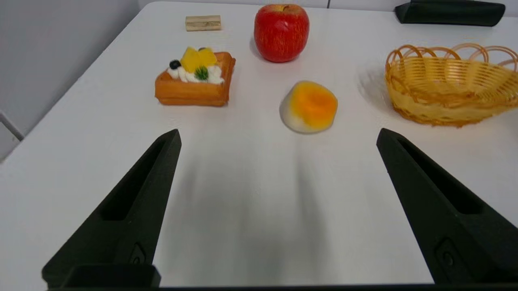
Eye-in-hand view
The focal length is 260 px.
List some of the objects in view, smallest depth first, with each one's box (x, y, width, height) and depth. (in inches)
- black plastic object: [377, 129, 141, 154]; 2.8 in
- yellow white bun: [280, 81, 58, 52]; 10.6 in
- waffle with fruit: [155, 47, 81, 59]; 11.3 in
- yellow wicker basket: [385, 43, 133, 84]; 13.3 in
- red apple: [254, 4, 55, 59]; 13.4 in
- small wooden block: [185, 15, 36, 17]; 17.7 in

